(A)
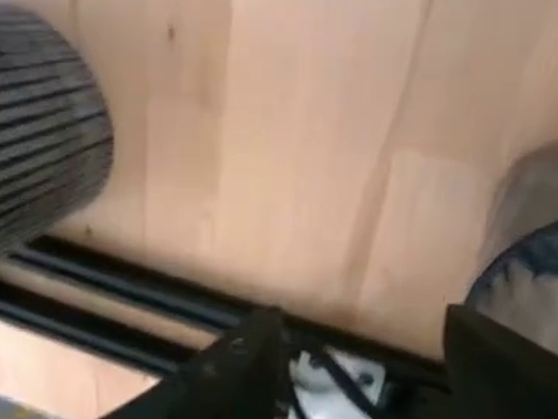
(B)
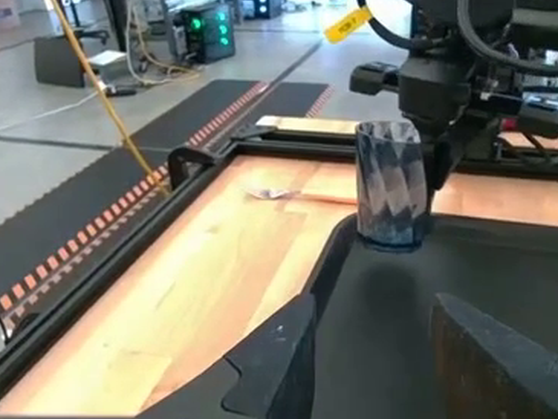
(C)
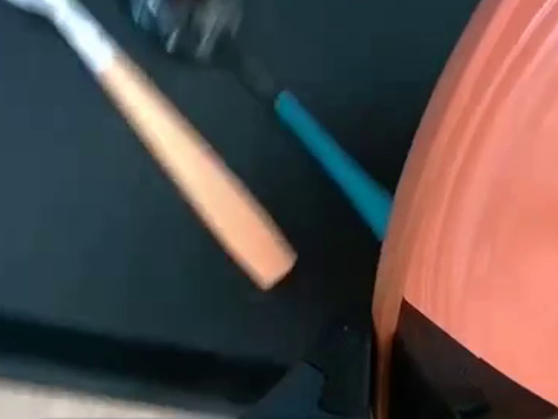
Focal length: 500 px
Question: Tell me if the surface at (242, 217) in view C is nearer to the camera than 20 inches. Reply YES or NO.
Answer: YES

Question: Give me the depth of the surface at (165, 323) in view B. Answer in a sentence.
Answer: The depth of the surface at (165, 323) in view B is 18.3 inches.

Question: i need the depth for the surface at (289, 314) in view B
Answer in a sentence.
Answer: From where the picture was taken, the surface at (289, 314) in view B is about 3.7 inches away.

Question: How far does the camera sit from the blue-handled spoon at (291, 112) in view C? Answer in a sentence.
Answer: The image puts the blue-handled spoon at (291, 112) in view C at a depth of 8.7 inches.

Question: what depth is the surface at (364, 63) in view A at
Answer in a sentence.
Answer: Looking through the camera, the surface at (364, 63) in view A is about 9.2 inches away.

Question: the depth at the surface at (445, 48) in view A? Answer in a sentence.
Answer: The depth of the surface at (445, 48) in view A is 8.6 inches.

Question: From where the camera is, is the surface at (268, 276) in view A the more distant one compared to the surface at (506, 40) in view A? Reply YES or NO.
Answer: YES

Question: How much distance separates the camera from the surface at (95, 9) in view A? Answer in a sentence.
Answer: The range from the camera to the surface at (95, 9) in view A is 10.8 inches.

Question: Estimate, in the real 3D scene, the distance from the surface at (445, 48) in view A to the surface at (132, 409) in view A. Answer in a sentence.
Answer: The direct distance between the surface at (445, 48) in view A and the surface at (132, 409) in view A works out to 8.1 inches.

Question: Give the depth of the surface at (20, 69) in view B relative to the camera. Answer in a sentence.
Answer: The camera's distance to the surface at (20, 69) in view B comes out to 204.2 inches.

